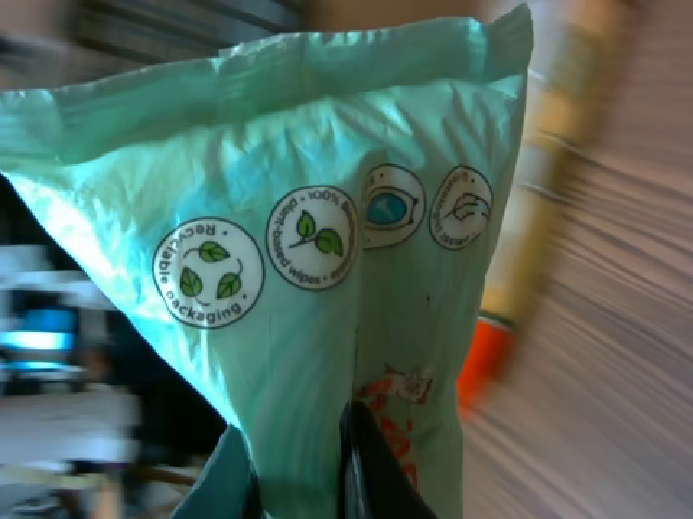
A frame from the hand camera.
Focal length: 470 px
[INFO] pixel (565,496) distance from viewpoint: 9.8 inches
[INFO] pixel (596,90) camera distance: 9.9 inches
[INFO] measured distance pixel (589,453) to pixel (212,296): 9.3 inches
[INFO] pixel (422,381) depth value: 3.7 inches
[INFO] closer to camera (pixel (534,214) vs pixel (212,296)): Pixel (212,296)
[INFO] Distance (pixel (596,90), pixel (534,214)): 2.7 inches
[INFO] range to pixel (638,496): 8.7 inches
[INFO] pixel (589,453) z-depth: 9.4 inches
